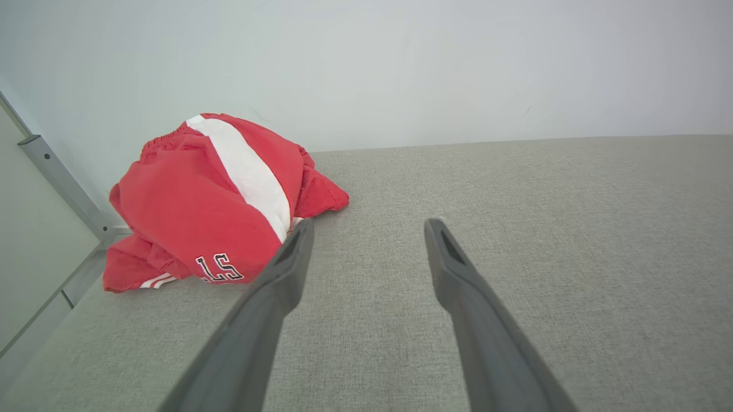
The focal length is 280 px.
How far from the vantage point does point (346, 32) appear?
1.628ft

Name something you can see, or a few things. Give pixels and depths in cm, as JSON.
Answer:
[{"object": "garment", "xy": [217, 199], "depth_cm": 22.6}, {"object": "metal rail", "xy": [58, 178], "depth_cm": 63.7}]

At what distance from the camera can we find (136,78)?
1.771 feet

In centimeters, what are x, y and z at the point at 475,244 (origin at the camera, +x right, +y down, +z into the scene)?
(10.2, 4.2, 25.7)

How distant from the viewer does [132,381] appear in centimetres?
19.4

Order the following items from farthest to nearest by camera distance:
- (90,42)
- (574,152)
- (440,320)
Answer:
(90,42) > (574,152) > (440,320)

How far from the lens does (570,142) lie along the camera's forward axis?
42.7cm

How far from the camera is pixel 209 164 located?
0.828 feet

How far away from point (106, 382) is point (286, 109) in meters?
0.498

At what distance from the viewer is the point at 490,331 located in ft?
0.212

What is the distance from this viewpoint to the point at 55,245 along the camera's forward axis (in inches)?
25.35

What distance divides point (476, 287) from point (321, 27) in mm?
540

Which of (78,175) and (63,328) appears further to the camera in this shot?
(78,175)

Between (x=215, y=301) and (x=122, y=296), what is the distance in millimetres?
105

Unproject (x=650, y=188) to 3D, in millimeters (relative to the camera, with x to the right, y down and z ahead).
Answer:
(328, -11, 307)

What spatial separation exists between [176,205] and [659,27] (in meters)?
0.813

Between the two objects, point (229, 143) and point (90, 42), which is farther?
point (90, 42)

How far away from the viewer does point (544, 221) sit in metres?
0.272
